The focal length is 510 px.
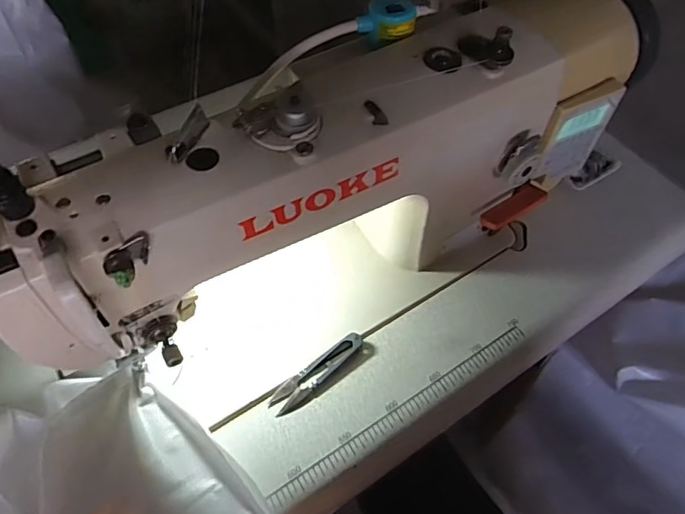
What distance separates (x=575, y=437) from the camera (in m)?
0.702

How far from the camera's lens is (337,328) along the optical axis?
0.515 metres

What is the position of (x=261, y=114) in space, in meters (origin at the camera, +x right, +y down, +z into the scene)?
(-0.053, -0.095, 0.335)

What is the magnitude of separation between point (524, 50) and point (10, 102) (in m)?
1.478

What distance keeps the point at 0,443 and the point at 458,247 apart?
1.439ft

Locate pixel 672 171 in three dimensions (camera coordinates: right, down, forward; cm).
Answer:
(73.4, -19.0, 109.9)

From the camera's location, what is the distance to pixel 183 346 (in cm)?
50.1

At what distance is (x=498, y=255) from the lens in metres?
0.564

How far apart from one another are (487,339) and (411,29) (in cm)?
30.2

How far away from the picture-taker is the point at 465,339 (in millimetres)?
509

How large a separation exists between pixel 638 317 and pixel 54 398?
2.447 ft

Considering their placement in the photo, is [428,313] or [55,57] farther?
[55,57]

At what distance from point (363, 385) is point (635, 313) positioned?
1.619 feet

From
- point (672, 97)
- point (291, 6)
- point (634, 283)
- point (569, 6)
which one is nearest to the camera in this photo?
point (569, 6)

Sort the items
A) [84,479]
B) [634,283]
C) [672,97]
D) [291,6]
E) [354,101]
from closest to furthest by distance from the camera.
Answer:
[354,101] → [84,479] → [634,283] → [672,97] → [291,6]

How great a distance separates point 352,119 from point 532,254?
1.014 ft

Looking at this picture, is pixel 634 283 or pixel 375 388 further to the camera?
pixel 634 283

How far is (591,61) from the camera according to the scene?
0.475 metres

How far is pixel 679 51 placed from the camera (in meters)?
0.818

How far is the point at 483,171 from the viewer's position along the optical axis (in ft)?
1.564

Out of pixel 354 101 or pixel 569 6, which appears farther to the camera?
pixel 569 6

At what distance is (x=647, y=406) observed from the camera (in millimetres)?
621

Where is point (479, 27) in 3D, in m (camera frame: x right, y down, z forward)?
(0.112, -0.187, 0.405)
